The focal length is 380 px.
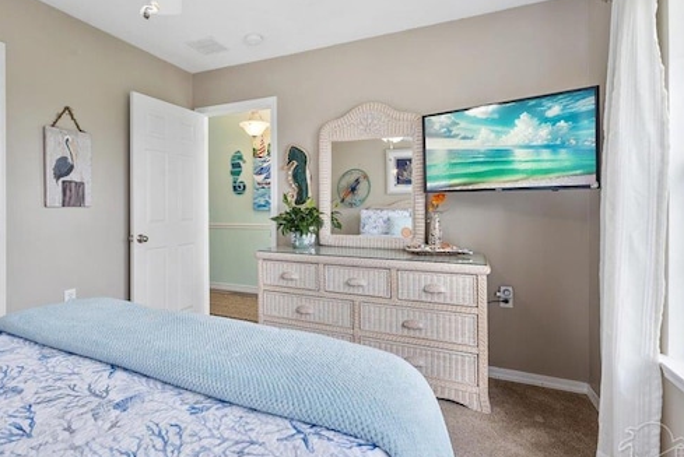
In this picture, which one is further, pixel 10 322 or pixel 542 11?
pixel 542 11

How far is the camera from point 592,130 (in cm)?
208

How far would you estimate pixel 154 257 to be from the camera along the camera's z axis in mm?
2952

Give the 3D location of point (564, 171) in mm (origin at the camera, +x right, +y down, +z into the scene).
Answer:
(1211, -327, 2201)

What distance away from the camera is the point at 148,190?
289 centimetres

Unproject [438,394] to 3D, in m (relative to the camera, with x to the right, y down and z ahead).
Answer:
(0.54, 0.96, 2.33)

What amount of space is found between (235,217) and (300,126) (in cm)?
235

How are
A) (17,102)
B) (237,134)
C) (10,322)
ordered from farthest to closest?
(237,134) > (17,102) > (10,322)

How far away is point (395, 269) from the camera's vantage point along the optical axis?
2367mm

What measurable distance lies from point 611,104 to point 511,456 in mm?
1648

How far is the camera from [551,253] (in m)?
2.55

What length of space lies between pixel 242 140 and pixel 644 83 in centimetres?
427

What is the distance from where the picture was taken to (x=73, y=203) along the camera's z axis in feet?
7.91

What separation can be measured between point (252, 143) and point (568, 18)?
3.60 m

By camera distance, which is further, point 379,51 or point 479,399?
point 379,51

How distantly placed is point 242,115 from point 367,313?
3.40 metres

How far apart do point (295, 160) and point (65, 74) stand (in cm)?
174

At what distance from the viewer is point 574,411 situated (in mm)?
2329

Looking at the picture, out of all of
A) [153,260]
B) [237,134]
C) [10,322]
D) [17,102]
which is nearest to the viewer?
[10,322]

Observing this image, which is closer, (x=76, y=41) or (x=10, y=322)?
(x=10, y=322)

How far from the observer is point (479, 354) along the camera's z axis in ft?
7.38

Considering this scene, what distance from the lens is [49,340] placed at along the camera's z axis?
4.06 feet

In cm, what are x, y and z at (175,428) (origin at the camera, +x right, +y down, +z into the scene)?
(-37, 43, 81)
